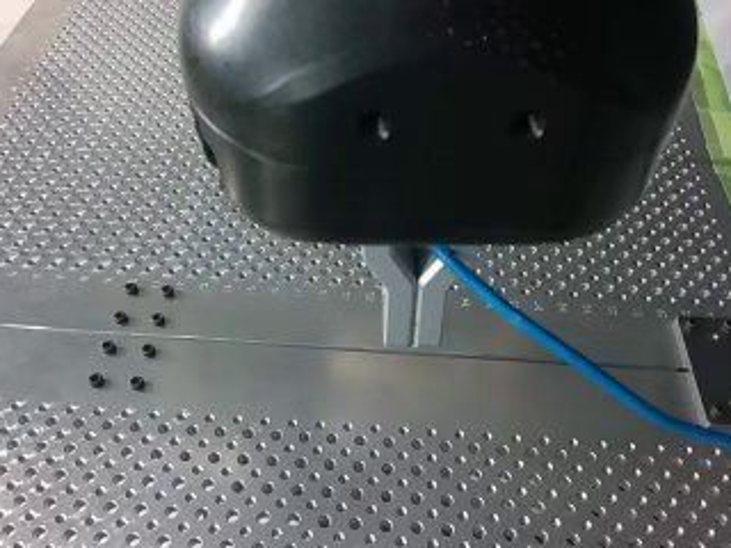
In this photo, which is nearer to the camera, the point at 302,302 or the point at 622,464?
the point at 622,464

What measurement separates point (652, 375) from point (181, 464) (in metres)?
0.354

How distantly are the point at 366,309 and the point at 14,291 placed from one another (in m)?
0.290

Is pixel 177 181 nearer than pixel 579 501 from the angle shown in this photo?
No

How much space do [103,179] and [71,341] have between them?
195 millimetres

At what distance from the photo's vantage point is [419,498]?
1.523 ft

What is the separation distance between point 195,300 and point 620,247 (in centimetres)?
37.4

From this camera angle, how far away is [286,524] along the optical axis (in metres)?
0.445

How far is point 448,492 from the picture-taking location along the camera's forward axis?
18.22 inches

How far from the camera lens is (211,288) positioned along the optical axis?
1.896ft

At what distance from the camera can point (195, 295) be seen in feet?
1.877

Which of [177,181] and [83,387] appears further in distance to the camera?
[177,181]

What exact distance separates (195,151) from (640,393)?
46.8cm

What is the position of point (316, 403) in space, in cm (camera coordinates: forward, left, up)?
(50.6, 3.6, -9.5)

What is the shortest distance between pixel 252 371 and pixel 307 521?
12.6 cm

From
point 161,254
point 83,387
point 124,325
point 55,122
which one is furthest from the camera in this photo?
point 55,122

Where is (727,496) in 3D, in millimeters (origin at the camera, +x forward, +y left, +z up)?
(465, -243, -150)

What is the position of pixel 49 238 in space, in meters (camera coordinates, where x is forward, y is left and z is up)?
(0.613, 0.279, 0.031)

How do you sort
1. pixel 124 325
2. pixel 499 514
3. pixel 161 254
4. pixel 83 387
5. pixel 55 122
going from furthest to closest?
pixel 55 122, pixel 161 254, pixel 124 325, pixel 83 387, pixel 499 514

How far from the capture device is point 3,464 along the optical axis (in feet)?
1.533

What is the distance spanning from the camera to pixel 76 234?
2.028ft

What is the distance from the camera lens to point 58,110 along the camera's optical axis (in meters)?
0.739

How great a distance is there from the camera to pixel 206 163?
0.688 meters
